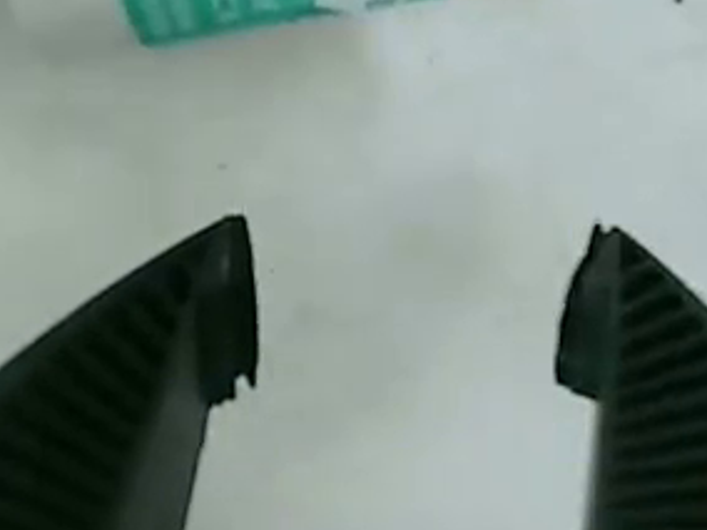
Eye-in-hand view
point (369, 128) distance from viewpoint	0.156 metres
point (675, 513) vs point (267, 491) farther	point (267, 491)
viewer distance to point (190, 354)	0.120 metres
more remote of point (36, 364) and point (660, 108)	point (660, 108)
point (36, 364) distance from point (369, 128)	0.063 metres
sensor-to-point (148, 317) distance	0.119 metres
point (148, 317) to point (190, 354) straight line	0.006 metres
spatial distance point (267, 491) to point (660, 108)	0.105 metres
